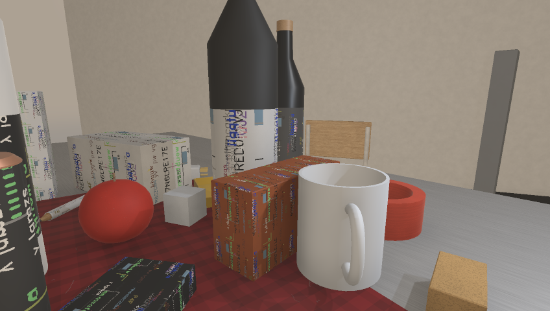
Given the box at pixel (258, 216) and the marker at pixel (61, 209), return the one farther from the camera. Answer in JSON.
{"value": "marker"}

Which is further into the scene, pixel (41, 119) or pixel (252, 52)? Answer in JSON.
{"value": "pixel (41, 119)"}

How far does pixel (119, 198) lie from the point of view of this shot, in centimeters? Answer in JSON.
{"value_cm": 31.1}

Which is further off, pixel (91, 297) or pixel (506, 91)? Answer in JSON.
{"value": "pixel (506, 91)"}

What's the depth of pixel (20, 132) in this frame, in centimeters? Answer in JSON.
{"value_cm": 25.2}

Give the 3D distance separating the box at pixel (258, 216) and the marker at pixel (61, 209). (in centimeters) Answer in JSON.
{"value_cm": 32.9}

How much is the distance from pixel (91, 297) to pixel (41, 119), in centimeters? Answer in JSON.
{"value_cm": 37.6}

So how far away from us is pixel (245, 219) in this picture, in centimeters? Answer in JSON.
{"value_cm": 25.9}

